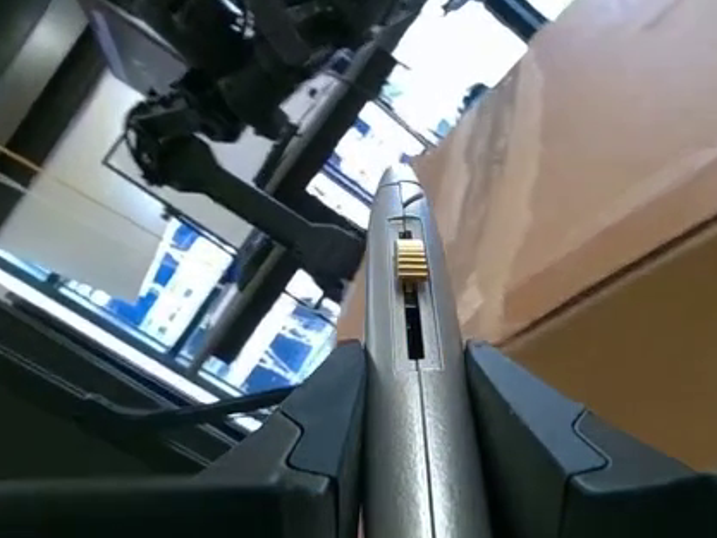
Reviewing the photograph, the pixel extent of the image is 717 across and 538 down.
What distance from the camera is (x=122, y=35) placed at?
118.4 cm

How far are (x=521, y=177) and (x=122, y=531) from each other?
10.52 inches

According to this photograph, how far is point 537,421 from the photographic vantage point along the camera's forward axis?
0.235ft

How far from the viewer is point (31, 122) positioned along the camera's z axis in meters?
2.996

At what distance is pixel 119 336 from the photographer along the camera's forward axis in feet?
10.909

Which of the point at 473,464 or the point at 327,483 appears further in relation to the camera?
the point at 473,464

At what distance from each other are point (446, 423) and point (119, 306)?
3.522 m

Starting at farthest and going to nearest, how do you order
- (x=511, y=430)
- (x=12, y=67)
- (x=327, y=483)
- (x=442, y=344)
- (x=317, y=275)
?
(x=12, y=67) → (x=317, y=275) → (x=442, y=344) → (x=511, y=430) → (x=327, y=483)

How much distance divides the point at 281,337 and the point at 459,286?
10.573 ft

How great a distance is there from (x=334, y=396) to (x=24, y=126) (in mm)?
3510

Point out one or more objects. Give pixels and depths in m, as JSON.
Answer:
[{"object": "knife", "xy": [404, 334], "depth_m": 0.103}]

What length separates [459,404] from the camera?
9.3 centimetres

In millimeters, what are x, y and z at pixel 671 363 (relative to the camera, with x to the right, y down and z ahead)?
(104, 32, 183)

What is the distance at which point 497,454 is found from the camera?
83 millimetres

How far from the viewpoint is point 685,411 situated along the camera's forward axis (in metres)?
0.197

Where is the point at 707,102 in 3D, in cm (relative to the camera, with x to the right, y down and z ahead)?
(11.5, -5.5, 18.0)

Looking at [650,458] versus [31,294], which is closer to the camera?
[650,458]

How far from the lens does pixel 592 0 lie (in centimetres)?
35.1
